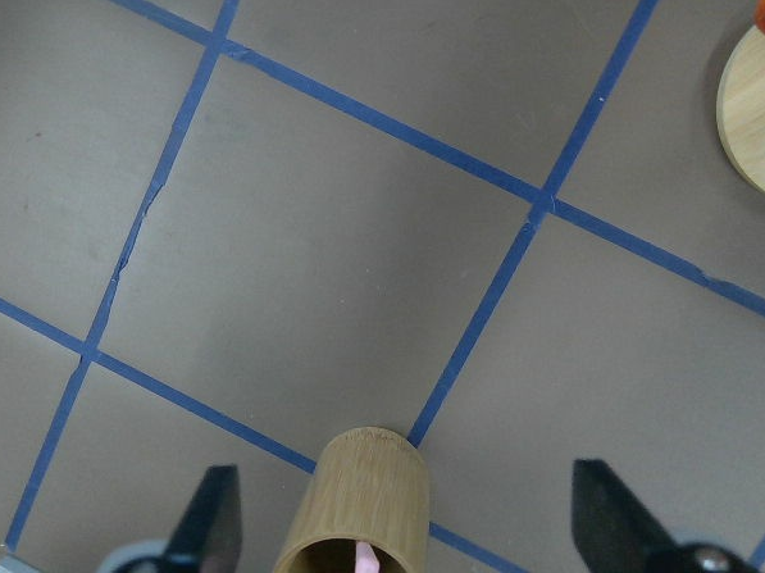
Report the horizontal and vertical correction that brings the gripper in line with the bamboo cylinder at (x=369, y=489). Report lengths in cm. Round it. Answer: left: 1 centimetre, then down: 9 centimetres
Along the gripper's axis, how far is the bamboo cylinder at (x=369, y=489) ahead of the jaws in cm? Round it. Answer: 17 centimetres
